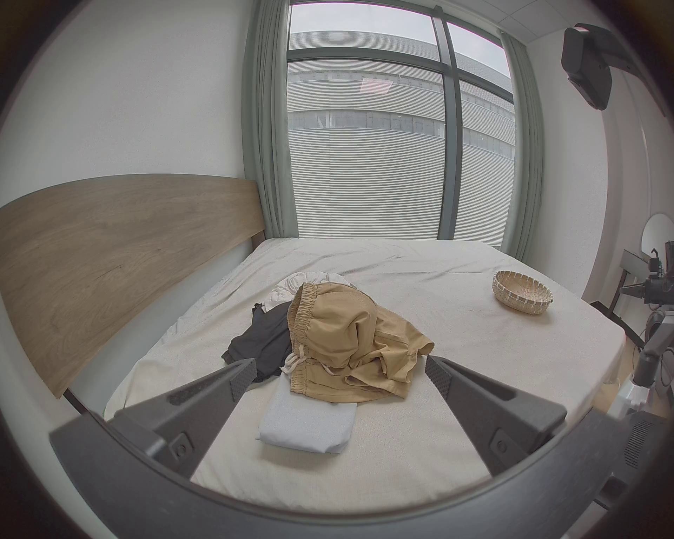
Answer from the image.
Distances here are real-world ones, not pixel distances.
The distance separating the spot at pixel (294, 213) and the spot at pixel (253, 204) is roughly 32.5 centimeters.
From where the picture was taken, the spot at pixel (253, 204) is about 118.2 centimeters away.
Seen from the camera, the spot at pixel (386, 165) lies at a depth of 135.5 centimeters.
The spot at pixel (365, 316) appears at a camera distance of 32.4 centimeters.
